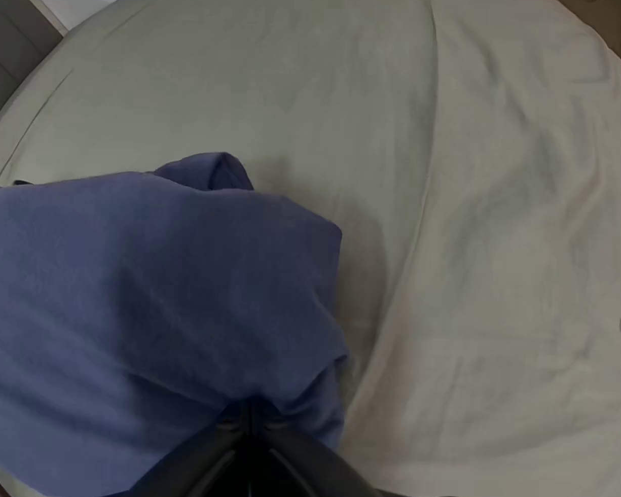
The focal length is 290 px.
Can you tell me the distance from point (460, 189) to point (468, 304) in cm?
5.2

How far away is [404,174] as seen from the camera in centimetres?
12.7

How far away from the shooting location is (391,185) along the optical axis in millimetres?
125

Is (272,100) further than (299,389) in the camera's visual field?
Yes

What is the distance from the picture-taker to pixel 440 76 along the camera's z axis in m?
0.156

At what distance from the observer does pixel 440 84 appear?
5.98 inches

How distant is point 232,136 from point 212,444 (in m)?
0.146

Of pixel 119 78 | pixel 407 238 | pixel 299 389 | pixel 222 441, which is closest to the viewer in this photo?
pixel 222 441

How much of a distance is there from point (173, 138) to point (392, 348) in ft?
0.540

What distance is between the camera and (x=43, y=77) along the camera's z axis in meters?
0.364

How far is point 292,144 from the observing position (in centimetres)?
14.1

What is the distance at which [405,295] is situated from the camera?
0.106 m

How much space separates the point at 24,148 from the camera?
0.718 feet

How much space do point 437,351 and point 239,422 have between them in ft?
0.245

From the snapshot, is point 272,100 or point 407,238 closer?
point 407,238

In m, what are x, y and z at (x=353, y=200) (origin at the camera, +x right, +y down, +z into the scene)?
(0.019, -0.021, 0.124)

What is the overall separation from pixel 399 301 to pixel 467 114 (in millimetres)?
117

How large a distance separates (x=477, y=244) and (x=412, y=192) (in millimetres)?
35

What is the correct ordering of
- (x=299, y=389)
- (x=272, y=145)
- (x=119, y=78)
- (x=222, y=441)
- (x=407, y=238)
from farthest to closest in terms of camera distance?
1. (x=119, y=78)
2. (x=272, y=145)
3. (x=407, y=238)
4. (x=299, y=389)
5. (x=222, y=441)

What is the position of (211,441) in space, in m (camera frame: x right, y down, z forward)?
(-0.027, 0.056, 0.067)

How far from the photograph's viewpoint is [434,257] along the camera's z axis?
0.365ft

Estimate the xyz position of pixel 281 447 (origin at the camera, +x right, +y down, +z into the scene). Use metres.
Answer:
(-0.006, 0.055, 0.067)
